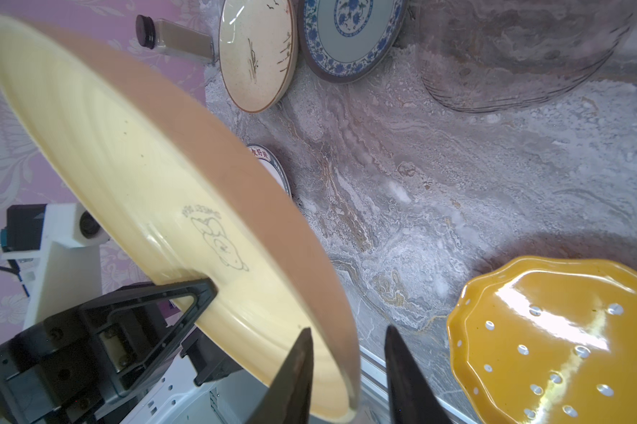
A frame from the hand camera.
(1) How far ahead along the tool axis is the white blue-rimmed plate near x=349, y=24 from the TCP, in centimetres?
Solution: The white blue-rimmed plate near x=349, y=24 is 28 centimetres ahead.
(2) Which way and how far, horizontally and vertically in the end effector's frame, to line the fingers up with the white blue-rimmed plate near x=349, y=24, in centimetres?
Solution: Shift 1 centimetre right and 13 centimetres up.
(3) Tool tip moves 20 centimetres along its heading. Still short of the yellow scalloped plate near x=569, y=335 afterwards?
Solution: no
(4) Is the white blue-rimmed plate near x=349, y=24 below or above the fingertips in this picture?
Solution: In the picture, the white blue-rimmed plate near x=349, y=24 is above the fingertips.
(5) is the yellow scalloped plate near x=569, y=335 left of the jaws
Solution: no
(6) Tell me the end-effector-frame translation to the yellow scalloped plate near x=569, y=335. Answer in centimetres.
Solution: The gripper should go 19 centimetres right, 10 centimetres down and 7 centimetres forward.
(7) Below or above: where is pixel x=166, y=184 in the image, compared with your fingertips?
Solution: In the image, pixel x=166, y=184 is above the fingertips.
